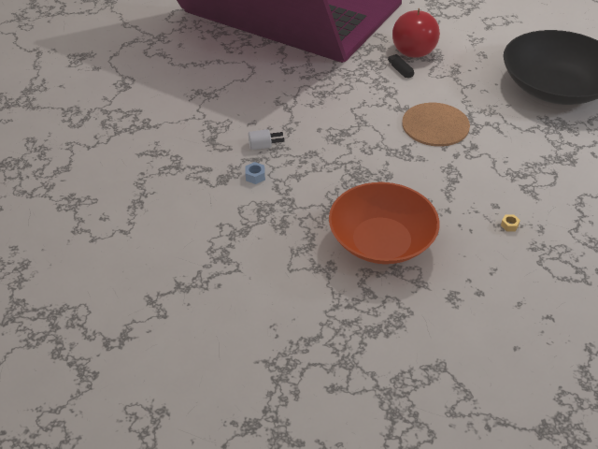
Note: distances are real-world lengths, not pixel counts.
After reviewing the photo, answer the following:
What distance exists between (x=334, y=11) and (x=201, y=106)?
0.318m

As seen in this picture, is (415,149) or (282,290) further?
(415,149)

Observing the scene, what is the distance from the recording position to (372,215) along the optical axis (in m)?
0.945

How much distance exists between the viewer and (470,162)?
102.4 centimetres

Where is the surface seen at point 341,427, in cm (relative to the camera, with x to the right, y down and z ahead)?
(4.2, 20.0, 74.8)

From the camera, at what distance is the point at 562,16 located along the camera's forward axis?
1.284 m

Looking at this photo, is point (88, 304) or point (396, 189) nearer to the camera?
point (88, 304)

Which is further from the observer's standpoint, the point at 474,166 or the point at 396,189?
the point at 474,166

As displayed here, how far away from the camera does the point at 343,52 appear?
1.169 meters

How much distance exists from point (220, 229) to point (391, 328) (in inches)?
9.85

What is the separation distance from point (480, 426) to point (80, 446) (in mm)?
393

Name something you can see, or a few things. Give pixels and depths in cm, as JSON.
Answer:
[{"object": "bowl", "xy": [384, 222], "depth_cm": 94.0}, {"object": "coaster", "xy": [435, 124], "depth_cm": 107.4}]

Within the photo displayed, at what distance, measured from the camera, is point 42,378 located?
2.593 ft

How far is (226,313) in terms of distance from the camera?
84.7 centimetres

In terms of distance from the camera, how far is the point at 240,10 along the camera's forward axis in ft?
3.925

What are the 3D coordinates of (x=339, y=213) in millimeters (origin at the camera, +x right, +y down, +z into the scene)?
(50, -13, 923)

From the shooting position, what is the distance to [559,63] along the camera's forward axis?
117.3cm

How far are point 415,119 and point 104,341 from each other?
0.538m
